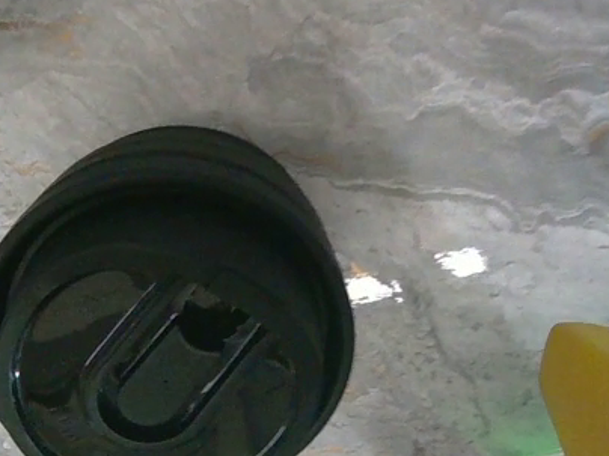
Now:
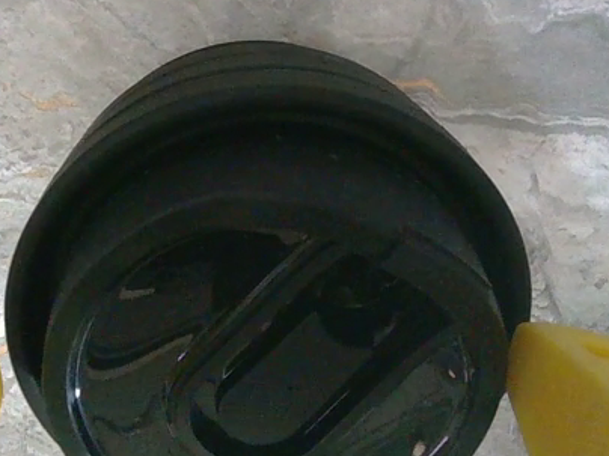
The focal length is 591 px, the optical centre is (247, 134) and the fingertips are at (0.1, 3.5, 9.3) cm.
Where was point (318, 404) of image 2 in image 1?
[186, 395]
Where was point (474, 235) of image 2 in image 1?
[307, 274]
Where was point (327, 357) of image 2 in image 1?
[189, 359]
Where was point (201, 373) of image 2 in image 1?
[103, 370]
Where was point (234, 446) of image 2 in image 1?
[129, 426]
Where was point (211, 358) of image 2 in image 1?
[110, 359]
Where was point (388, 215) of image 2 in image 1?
[217, 257]
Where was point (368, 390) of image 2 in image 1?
[221, 381]
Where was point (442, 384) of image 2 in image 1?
[275, 378]
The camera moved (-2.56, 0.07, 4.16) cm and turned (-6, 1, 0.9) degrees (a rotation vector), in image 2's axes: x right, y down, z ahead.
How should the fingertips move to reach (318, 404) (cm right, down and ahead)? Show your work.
Same point in image 1: (186, 395)
Lens distortion: small
With the camera's turn undone = (186, 395) rotated by (6, -1, -0.9) degrees = (182, 325)
Parallax in x = 182 − 318 = -136 px
Pixels from centre = 182 − 247 = -65 px
Depth = (focal length × move right − pixels from centre × move ahead) / parallax = (591 × (-2.56) − (-65) × 4.16) / (-136) = (-1512.96 − (-270.4)) / (-136) = -1242.56 / (-136) = 9.1 cm
Right of the camera = (x − centre x) × depth / focal length = (318 − 247) × 9.1 / 591 = 1.1 cm
Down from the camera = (y − centre y) × depth / focal length = (404 − 134) × 9.1 / 591 = 4.2 cm
From the fingertips = (right, down, depth) − fingertips = (1.1, 4.2, 9.1) − (0.1, 3.5, 9.3) = (1.0, 0.7, -0.2) cm
Between the fingers? yes
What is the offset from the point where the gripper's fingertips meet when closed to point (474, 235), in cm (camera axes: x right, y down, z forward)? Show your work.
Same point in image 1: (307, 274)
Lens distortion: small
With the camera's turn undone = (307, 274) rotated by (6, -1, -0.9) degrees = (297, 209)
Parallax in x = 297 − 474 = -177 px
Pixels from centre = 297 − 247 = 50 px
Depth = (focal length × move right − pixels from centre × move ahead) / parallax = (591 × (-2.56) − 50 × 4.16) / (-177) = (-1512.96 − 208) / (-177) = -1720.96 / (-177) = 9.7 cm
Right of the camera = (x − centre x) × depth / focal length = (474 − 247) × 9.7 / 591 = 3.7 cm
Down from the camera = (y − centre y) × depth / focal length = (235 − 134) × 9.7 / 591 = 1.7 cm
From the fingertips = (right, down, depth) − fingertips = (3.7, 1.7, 9.7) − (0.1, 3.5, 9.3) = (3.6, -1.8, 0.4) cm
Between the fingers? maybe
